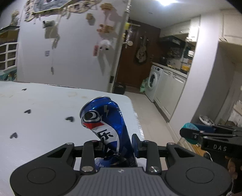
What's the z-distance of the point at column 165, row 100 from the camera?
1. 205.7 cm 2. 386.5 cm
1
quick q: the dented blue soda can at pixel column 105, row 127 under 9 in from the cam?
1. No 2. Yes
2
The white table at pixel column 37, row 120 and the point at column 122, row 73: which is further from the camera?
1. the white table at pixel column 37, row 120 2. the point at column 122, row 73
2
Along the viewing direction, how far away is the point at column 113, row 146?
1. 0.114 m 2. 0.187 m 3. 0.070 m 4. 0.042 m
1
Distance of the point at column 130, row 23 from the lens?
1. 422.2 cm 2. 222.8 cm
2
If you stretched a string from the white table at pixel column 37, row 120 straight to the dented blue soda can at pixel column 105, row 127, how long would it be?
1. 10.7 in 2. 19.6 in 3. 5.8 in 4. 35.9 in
1
